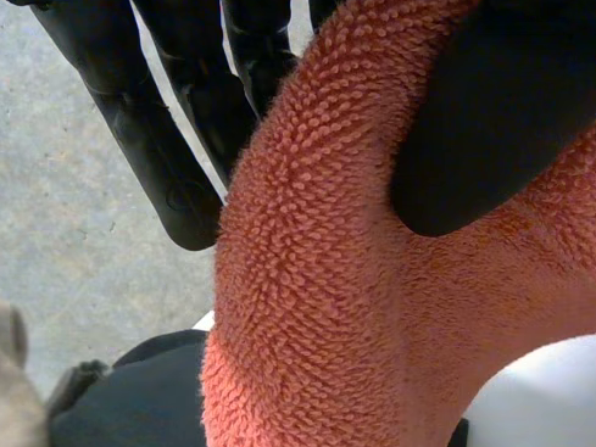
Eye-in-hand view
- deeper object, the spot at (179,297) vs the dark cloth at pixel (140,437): The spot at (179,297).
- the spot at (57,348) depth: 21.6 in.
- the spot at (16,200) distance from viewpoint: 20.5 in.
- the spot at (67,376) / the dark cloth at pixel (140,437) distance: 3.9 in.
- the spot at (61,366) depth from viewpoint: 21.7 in.
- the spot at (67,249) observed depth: 21.3 in.
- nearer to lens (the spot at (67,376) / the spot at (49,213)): The spot at (67,376).
